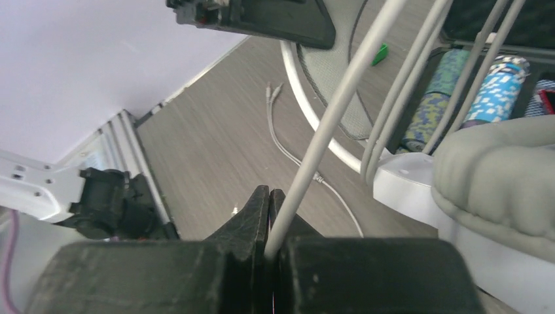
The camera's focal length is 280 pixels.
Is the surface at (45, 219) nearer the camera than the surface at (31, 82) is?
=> yes
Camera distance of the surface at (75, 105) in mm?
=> 604 mm
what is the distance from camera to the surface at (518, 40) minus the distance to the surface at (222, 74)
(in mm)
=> -255 mm
